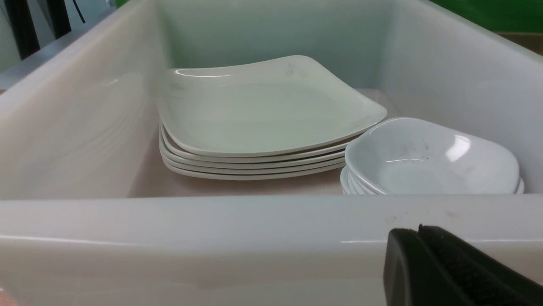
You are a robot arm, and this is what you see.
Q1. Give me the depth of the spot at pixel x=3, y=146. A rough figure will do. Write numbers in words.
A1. Two hundred sixteen millimetres

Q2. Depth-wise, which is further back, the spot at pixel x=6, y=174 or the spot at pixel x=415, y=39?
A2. The spot at pixel x=415, y=39

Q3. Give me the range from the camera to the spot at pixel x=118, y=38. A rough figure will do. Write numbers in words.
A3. Three hundred ninety millimetres

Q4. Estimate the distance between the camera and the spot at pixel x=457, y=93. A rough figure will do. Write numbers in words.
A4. Four hundred eight millimetres

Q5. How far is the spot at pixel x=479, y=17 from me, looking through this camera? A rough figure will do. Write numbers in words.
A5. Five hundred ninety-three millimetres

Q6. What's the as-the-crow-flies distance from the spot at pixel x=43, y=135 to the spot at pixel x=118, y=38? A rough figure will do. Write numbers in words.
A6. One hundred seventy-two millimetres

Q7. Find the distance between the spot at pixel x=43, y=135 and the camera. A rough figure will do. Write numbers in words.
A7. Two hundred fifty-four millimetres

